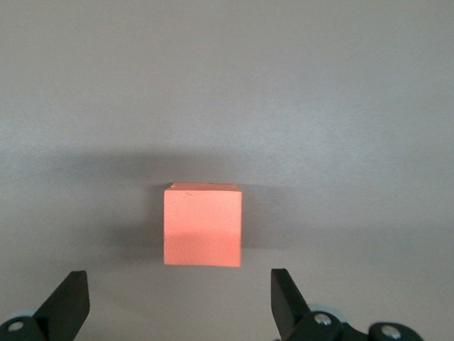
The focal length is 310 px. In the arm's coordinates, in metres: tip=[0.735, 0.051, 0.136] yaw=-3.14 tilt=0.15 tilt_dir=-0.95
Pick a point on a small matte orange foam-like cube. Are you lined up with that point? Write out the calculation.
Small matte orange foam-like cube: pixel (203, 212)
Spot straight below the gripper: (195, 240)
Offset right in the picture: about 0.006 m
Offset up in the picture: about 0.022 m
Picture right, in the arm's axes = (cos(yaw), sin(yaw)) = (cos(-3.14), sin(-3.14)) = (-1.000, -0.002)
Picture up, in the arm's axes = (-sin(yaw), cos(yaw)) = (0.002, -1.000)
Move = offset right * picture right + offset up * picture up = 0.006 * (-1.000, -0.002) + 0.022 * (0.002, -1.000) = (-0.006, -0.022) m
Target = tip + move = (0.735, 0.051) + (-0.006, -0.022) = (0.729, 0.029) m
Length of the move = sqrt((-0.006)^2 + (-0.022)^2) = 0.023 m
Lined up (within 0.02 m)? 0.023 >= 0.02, so no
